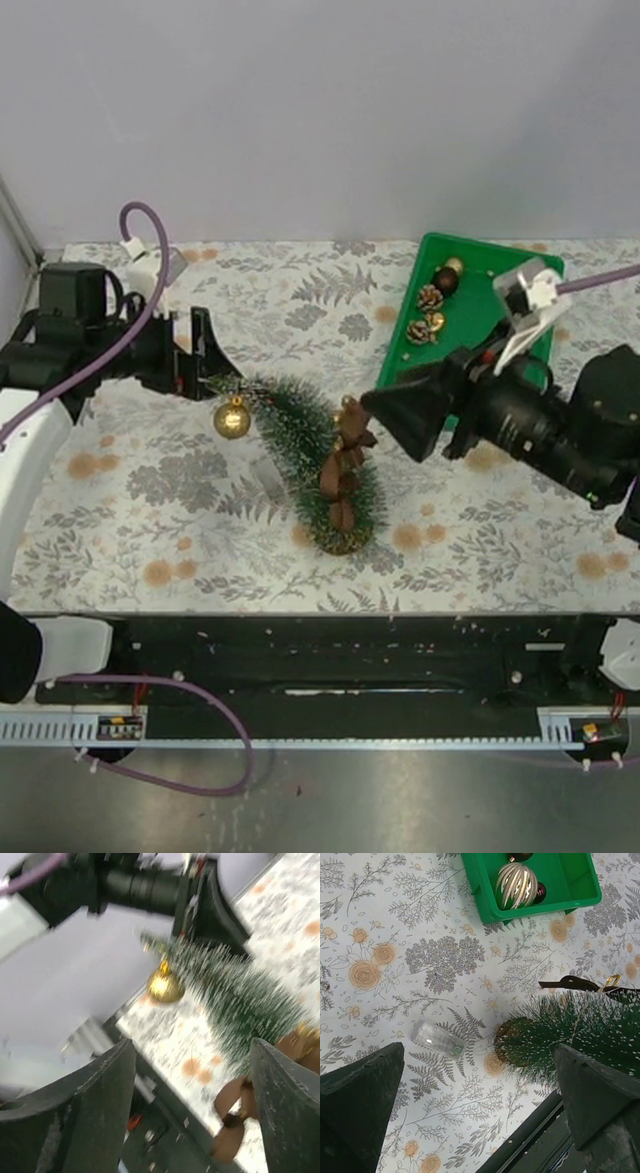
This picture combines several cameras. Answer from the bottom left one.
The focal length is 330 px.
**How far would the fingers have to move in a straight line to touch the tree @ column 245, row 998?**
approx. 14.4 centimetres

